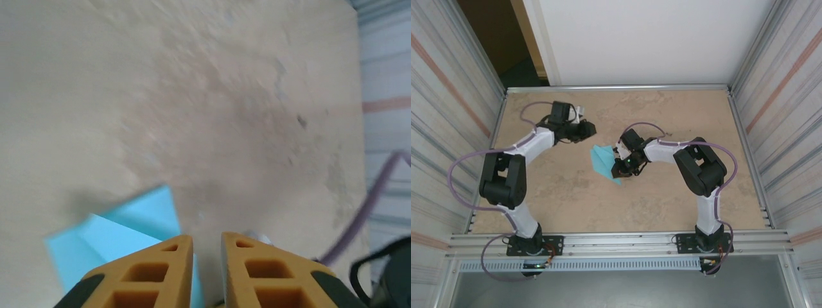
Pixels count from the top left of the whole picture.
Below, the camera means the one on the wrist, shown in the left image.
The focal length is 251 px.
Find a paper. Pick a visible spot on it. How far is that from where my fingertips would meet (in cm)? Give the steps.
Where the fingertips would meet: pixel (205, 243), depth ~ 9.4 cm
Paper: pixel (122, 234), depth ~ 19.2 cm
Forward = object depth - fingertip depth = 19.2 - 9.4 = 9.8 cm
Right of the fingertips ~ -6.3 cm
Down from the fingertips ~ 2.9 cm
Straight-line distance = sqrt(forward**2 + right**2 + down**2) = sqrt(9.8**2 + (-6.3)**2 + 2.9**2) = 12.0 cm
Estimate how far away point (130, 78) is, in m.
0.199
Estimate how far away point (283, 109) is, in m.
0.356
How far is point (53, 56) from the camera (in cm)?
16.3
